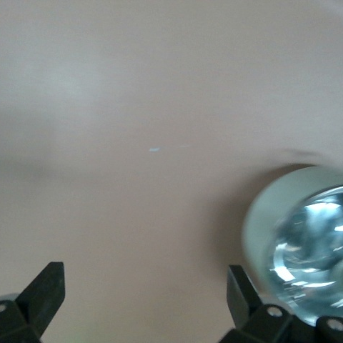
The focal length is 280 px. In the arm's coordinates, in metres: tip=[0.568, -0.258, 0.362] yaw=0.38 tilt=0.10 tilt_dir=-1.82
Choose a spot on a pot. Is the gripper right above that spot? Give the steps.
Pot: pixel (326, 250)
Spot straight below the gripper: (169, 174)
Error right in the image ≈ 0.241 m
Error up in the image ≈ -0.101 m
Image right, in the arm's axes = (cos(yaw), sin(yaw)) = (cos(0.38), sin(0.38)) = (0.929, 0.371)
Image up, in the arm's axes = (-sin(yaw), cos(yaw)) = (-0.371, 0.929)
Move = error right × image right + error up × image up = 0.241 × (0.929, 0.371) + (-0.101) × (-0.371, 0.929) = (0.261, -0.004) m
Goal = tip + move = (0.568, -0.258) + (0.261, -0.004) = (0.829, -0.262) m
Distance to move = √(0.261² + (-0.004)²) = 0.261 m
Lined up (within 0.02 m)? 0.261 ≥ 0.02, so no
